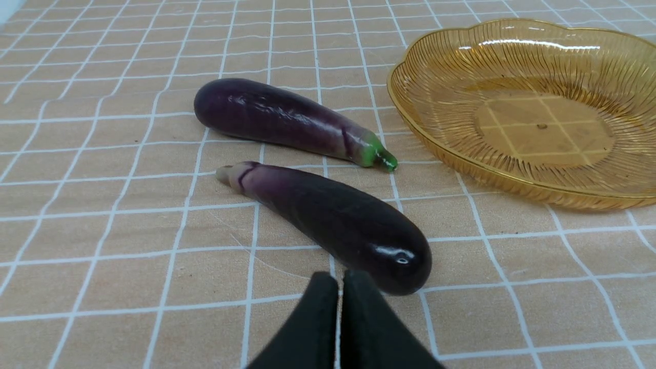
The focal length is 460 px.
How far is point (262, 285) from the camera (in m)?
0.267
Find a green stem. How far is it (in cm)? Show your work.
Location: (378, 155)
Edges: (365, 149), (393, 155)
Size in the image = √((393 − 365)² + (155 − 149)²) = 29 px
Physical size ≈ 2.1 cm
Distance from the camera = focal length × physical size / size in the image = 460 × 2.1 / 29 = 33.3 cm
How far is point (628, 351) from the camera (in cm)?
23.2
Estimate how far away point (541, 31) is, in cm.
43.0
